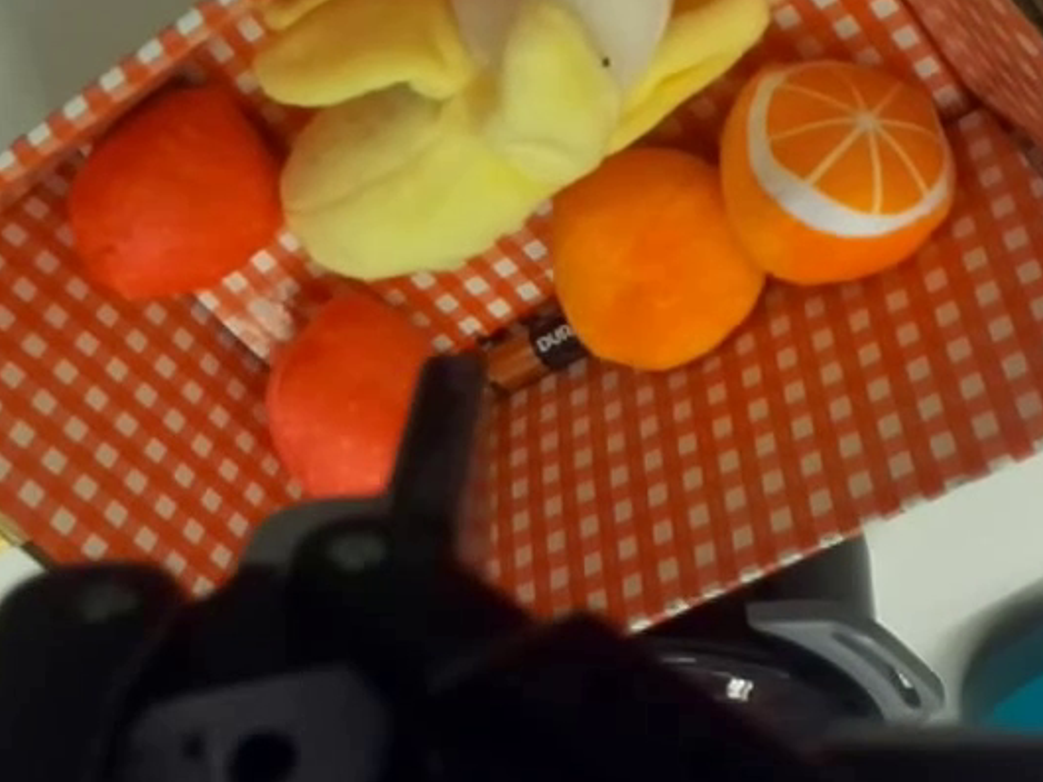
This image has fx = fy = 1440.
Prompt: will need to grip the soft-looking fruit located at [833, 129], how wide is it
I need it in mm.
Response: About 54 mm.

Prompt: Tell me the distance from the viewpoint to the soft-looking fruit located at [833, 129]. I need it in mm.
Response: 336 mm.

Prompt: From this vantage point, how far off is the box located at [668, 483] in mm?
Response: Approximately 364 mm.

